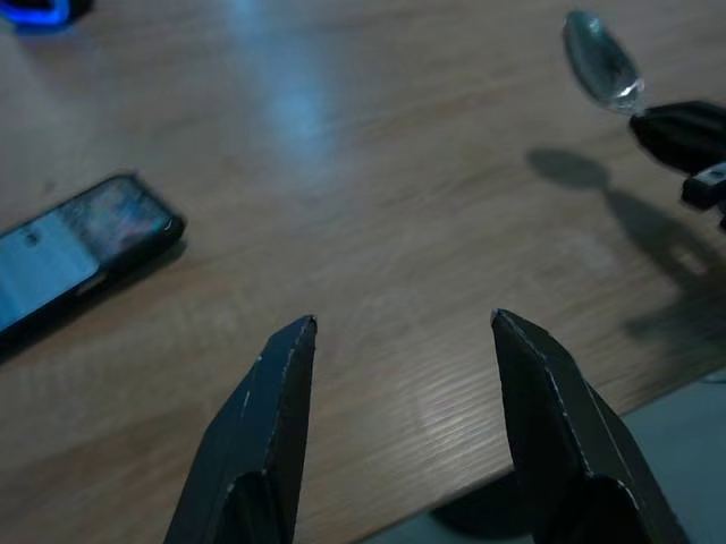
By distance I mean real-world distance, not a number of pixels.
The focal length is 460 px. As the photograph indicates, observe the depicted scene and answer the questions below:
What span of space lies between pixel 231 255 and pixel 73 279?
76mm

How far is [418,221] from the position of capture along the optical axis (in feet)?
0.90

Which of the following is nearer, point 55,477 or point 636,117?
point 55,477

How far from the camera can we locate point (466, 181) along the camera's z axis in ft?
0.97

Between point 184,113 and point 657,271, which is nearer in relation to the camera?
point 657,271

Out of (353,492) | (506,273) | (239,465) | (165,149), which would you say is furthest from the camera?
(165,149)

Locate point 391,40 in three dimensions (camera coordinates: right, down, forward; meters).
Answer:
(0.020, -0.210, 0.420)

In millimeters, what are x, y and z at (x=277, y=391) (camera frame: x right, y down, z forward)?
(-15, 20, 79)

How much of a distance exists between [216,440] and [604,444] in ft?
0.19

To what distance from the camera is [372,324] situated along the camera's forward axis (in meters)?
0.23

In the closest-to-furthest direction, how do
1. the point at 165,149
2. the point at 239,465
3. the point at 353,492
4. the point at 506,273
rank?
1. the point at 239,465
2. the point at 353,492
3. the point at 506,273
4. the point at 165,149

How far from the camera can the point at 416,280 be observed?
0.813 ft

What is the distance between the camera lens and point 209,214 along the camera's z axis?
0.28m

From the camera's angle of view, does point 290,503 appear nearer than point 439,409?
Yes

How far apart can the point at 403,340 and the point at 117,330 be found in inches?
5.45

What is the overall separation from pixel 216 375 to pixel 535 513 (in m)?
0.17

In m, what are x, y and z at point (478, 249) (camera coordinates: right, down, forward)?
(0.061, -0.013, 0.262)

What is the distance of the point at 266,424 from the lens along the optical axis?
0.237ft

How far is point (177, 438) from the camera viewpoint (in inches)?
7.67

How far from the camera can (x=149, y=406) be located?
203mm

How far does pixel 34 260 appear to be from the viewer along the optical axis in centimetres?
23.6

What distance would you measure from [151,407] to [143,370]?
2.0 centimetres

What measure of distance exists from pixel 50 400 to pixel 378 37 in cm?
37.8
